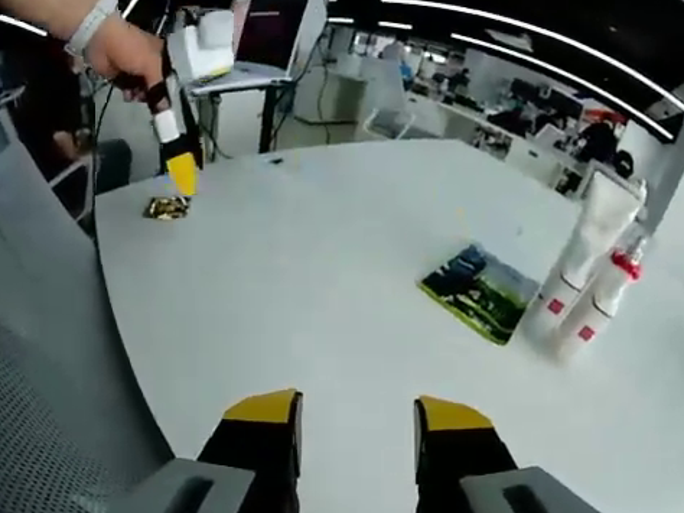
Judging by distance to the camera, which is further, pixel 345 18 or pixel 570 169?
pixel 345 18

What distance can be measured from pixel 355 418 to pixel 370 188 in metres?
0.380

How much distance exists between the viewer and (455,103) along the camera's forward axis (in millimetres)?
2536

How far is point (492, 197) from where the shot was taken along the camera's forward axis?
60.6 centimetres

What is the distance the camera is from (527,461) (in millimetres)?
165

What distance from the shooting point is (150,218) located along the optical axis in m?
0.327

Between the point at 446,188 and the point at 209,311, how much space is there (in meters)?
0.500

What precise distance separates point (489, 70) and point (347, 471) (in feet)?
18.948

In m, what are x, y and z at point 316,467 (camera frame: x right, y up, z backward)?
(-0.017, -0.132, -0.157)

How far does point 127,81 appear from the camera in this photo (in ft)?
0.768

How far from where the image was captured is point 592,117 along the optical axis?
3.186 meters

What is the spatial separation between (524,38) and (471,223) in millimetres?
5365

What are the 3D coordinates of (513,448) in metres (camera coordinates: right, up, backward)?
(0.132, -0.152, -0.176)

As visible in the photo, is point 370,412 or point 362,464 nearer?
point 362,464

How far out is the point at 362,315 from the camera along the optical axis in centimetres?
27.1

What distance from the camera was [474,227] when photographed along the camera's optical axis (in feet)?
1.511

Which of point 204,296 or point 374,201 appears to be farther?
point 374,201

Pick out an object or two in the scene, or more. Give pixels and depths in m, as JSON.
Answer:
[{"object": "white bottles", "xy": [609, 295], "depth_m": 0.200}, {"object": "green-and-blue flat sachet", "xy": [482, 289], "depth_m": 0.323}]
